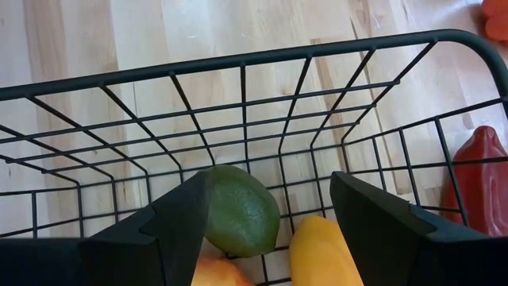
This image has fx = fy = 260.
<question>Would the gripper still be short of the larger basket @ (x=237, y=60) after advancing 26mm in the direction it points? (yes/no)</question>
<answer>No</answer>
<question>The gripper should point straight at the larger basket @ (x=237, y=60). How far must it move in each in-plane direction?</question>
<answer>Depth aside, aligning with the larger basket @ (x=237, y=60) needs a move of 16mm to the left and 49mm up.</answer>
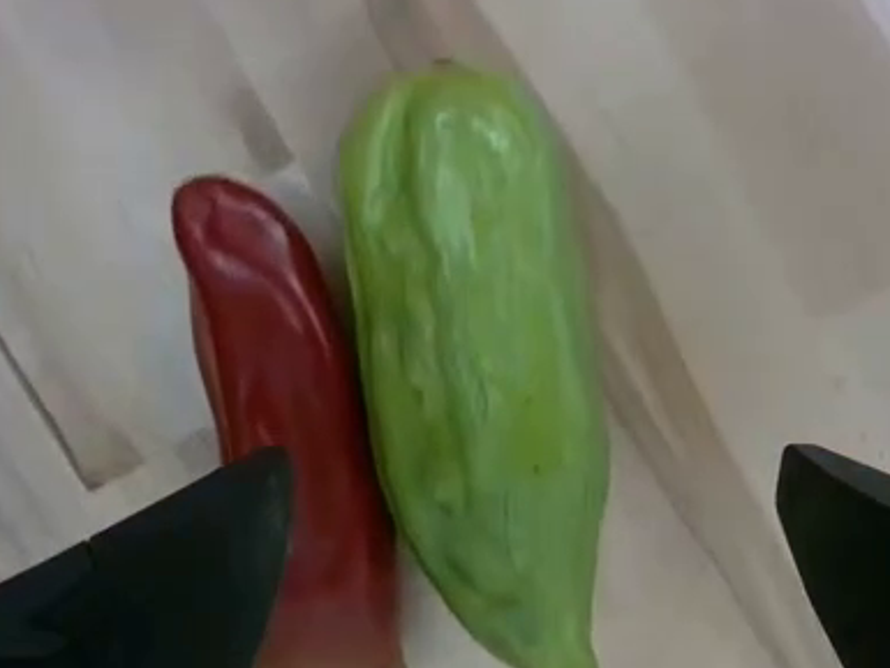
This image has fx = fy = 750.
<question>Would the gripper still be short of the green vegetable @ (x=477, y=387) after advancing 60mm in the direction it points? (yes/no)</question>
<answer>No</answer>
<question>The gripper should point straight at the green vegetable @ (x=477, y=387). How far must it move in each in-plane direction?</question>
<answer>Depth aside, aligning with the green vegetable @ (x=477, y=387) needs a move of 12mm to the left and 2mm up.</answer>
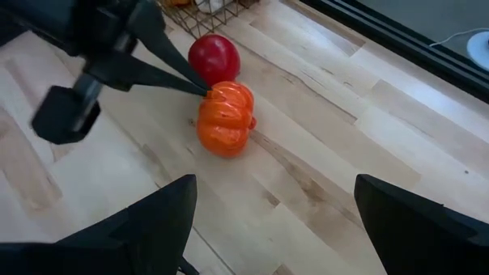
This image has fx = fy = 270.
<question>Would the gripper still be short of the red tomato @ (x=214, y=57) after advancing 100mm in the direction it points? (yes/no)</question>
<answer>Yes</answer>
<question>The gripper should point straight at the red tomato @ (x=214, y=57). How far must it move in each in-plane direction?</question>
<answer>Depth aside, aligning with the red tomato @ (x=214, y=57) needs a move of 64mm to the left and 41mm up.</answer>
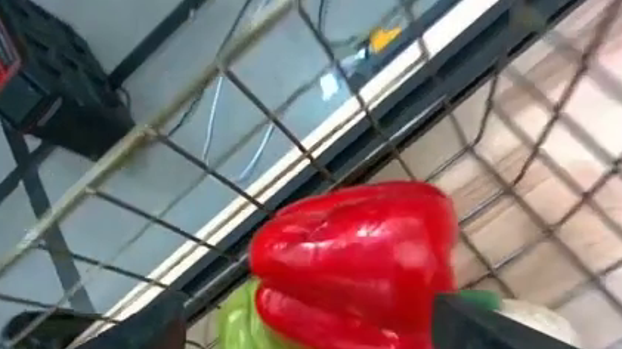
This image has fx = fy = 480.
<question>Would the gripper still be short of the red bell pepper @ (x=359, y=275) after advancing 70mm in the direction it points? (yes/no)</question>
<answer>No</answer>
